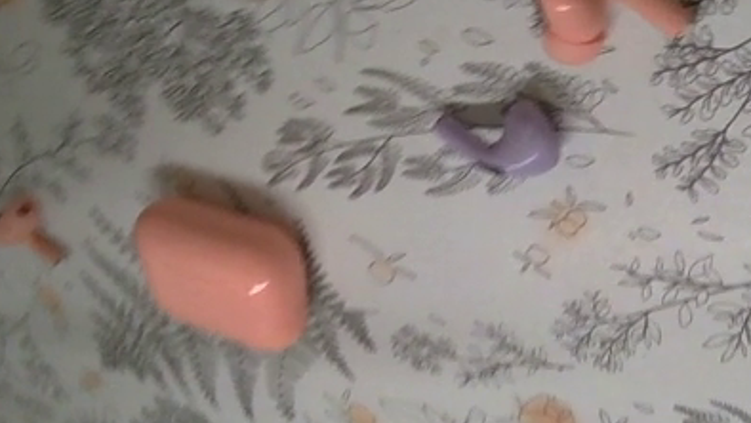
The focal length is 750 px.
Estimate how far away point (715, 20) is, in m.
0.15
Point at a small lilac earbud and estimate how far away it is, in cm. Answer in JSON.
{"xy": [506, 138], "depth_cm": 16.7}
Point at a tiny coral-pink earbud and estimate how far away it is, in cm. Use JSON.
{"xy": [601, 4], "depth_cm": 14.5}
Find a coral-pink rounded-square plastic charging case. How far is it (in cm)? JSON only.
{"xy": [222, 271], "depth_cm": 21.9}
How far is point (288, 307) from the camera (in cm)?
22.4
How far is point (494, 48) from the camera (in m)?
0.17
